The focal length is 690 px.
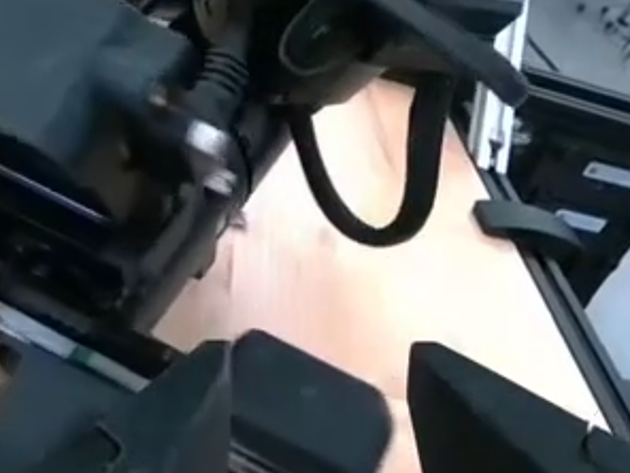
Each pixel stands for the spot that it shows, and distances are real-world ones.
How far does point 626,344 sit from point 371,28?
2020mm

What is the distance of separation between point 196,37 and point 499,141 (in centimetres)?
30.7

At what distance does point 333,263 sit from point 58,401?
0.168m

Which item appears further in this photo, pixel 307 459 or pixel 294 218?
pixel 294 218

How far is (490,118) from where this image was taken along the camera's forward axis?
449 millimetres

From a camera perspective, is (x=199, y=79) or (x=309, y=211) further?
(x=309, y=211)

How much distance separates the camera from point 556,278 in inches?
13.86

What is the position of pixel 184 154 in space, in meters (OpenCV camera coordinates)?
(-0.026, -0.016, 0.136)

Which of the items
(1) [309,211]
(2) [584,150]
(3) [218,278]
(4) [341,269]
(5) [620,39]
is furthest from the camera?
(5) [620,39]

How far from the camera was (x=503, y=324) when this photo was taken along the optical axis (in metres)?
0.304

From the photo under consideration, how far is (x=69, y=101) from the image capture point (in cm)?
12.2

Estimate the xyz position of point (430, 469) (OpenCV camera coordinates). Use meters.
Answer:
(0.016, 0.032, 0.096)

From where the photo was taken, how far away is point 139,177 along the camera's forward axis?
0.460 ft

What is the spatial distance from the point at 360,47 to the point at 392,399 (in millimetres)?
133

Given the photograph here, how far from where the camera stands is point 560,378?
0.286 m

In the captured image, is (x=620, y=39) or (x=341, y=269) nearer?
(x=341, y=269)

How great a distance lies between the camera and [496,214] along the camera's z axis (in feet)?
1.226

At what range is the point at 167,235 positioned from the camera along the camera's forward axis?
16.2 cm

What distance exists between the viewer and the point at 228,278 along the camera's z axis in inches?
10.55

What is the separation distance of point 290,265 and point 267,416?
0.143 meters

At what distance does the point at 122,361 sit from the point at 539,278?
0.245 meters

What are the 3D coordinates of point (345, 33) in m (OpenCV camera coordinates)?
(0.006, -0.045, 0.154)

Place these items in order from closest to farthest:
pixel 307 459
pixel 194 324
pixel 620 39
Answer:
pixel 307 459 < pixel 194 324 < pixel 620 39
